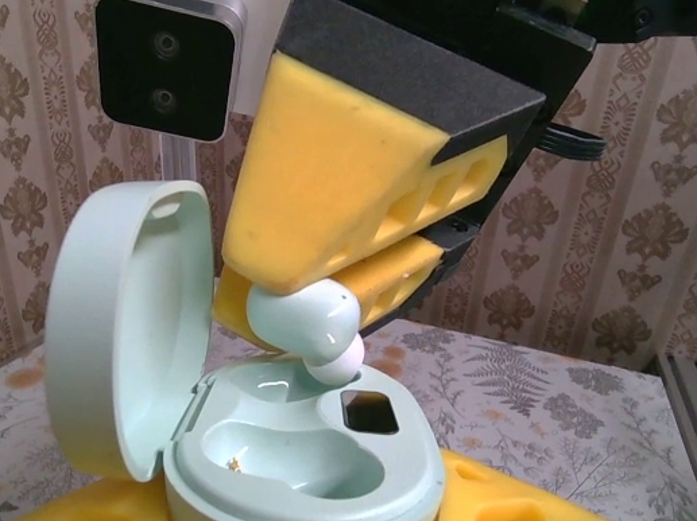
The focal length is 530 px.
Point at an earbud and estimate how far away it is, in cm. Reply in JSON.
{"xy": [308, 326], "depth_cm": 9.1}
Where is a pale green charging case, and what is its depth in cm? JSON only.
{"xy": [301, 504], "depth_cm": 6.8}
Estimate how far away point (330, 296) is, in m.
0.093
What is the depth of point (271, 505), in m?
0.068
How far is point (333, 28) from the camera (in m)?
0.103
